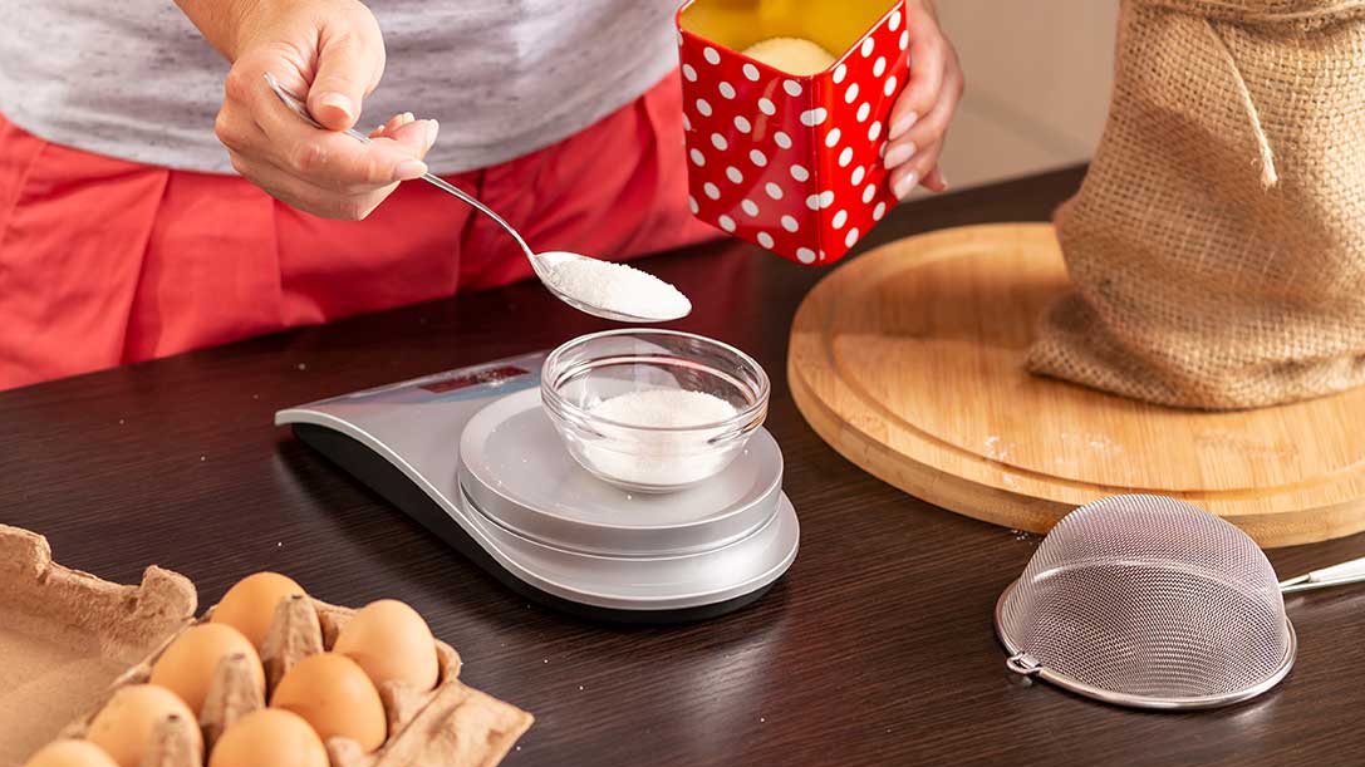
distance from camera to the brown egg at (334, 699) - 839 mm
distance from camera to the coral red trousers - 1256 mm
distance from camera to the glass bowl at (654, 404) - 1019 mm
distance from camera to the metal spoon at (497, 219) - 1005 mm
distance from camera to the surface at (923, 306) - 1249 mm
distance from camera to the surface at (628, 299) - 1046 mm
